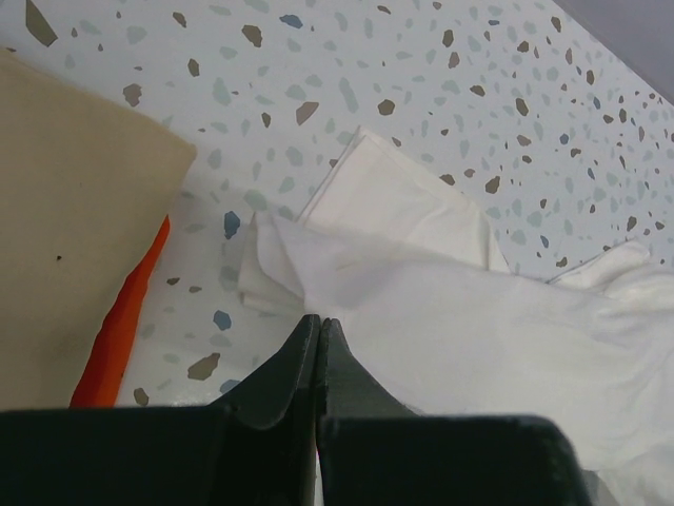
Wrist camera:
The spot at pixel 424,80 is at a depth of 0.399 m.
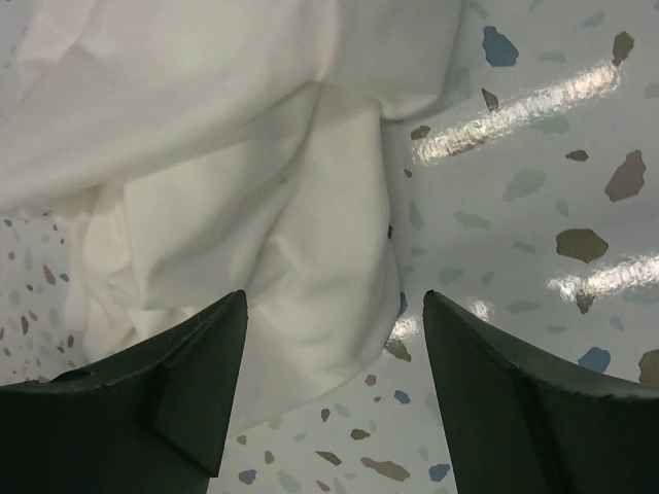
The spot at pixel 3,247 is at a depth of 0.380 m.
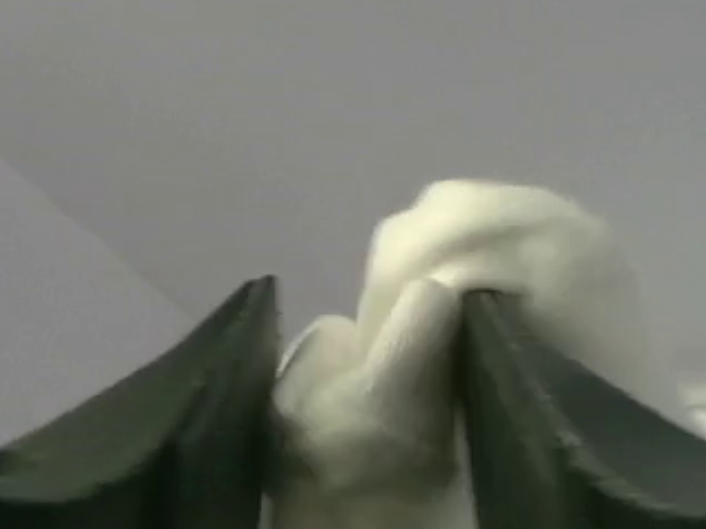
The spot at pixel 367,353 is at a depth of 0.135 m.
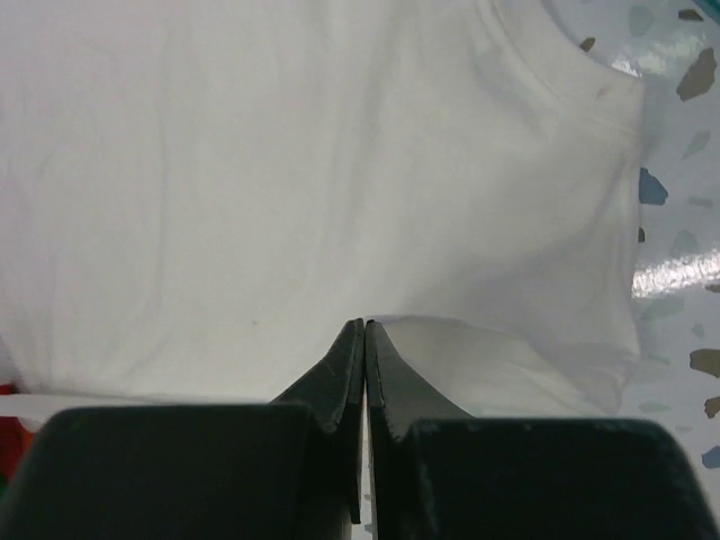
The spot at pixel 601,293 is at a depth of 0.244 m.
